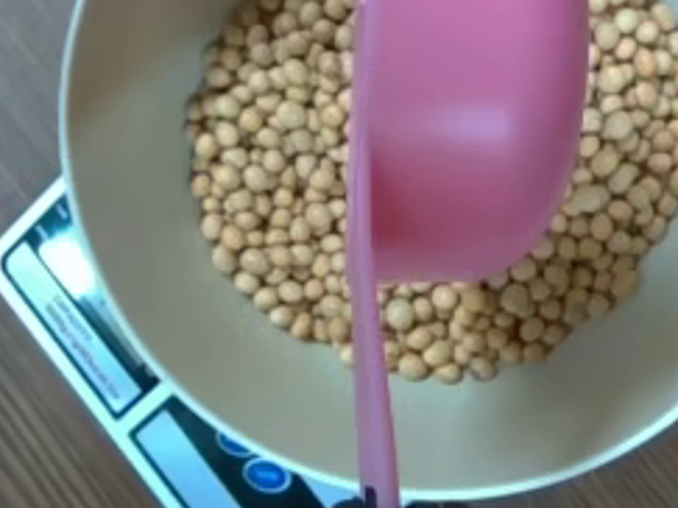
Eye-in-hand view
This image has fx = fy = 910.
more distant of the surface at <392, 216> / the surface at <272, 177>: The surface at <272, 177>.
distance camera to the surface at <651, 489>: 0.282 m.
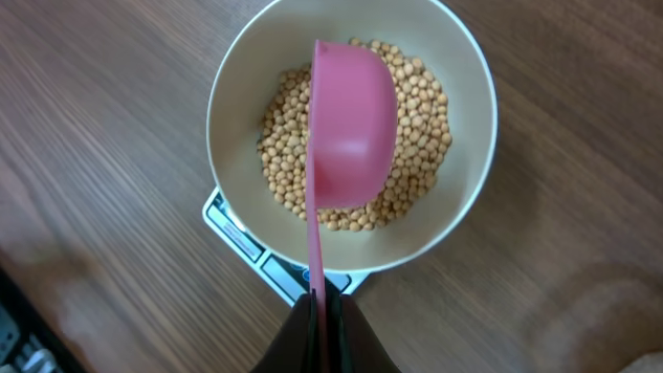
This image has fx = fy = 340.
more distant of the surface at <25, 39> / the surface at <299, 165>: The surface at <25, 39>.
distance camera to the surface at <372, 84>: 0.121 m.
